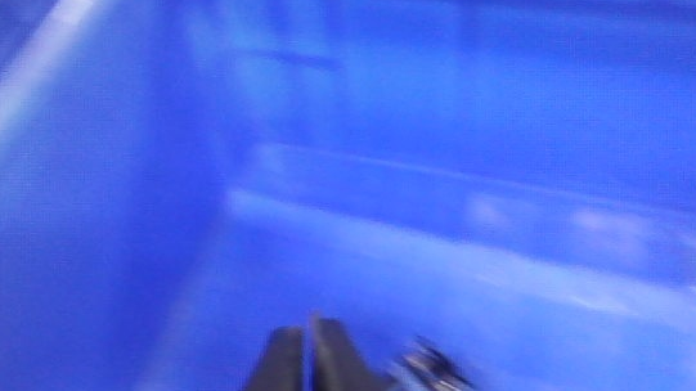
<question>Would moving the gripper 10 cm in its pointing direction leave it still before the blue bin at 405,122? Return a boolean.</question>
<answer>True</answer>
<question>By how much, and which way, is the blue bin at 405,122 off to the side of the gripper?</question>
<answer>About 5.5 cm to the right.</answer>
